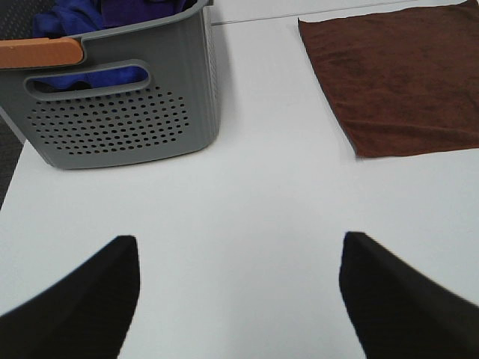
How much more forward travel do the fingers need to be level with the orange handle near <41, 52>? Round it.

About 24 cm.

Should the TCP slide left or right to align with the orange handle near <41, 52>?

Left.

